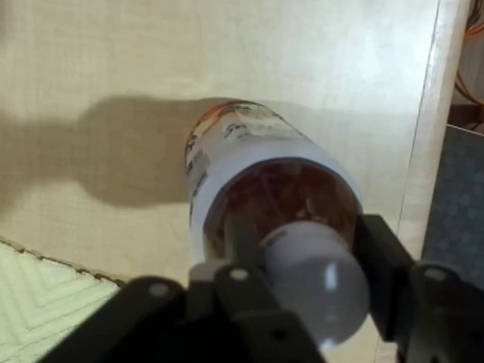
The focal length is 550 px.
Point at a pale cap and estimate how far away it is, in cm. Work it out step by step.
Pixel: (318, 281)
Opposite edges: (281, 226), (353, 335)
Apparent size = √((353 - 281)² + (335 - 226)²) = 131 px
Actual size ≈ 3.7 cm
Depth = focal length · actual size / apparent size = 550 · 3.7 / 131 = 15.5 cm
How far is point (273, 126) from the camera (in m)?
0.249
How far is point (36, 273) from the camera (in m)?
0.352
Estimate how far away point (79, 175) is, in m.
0.348
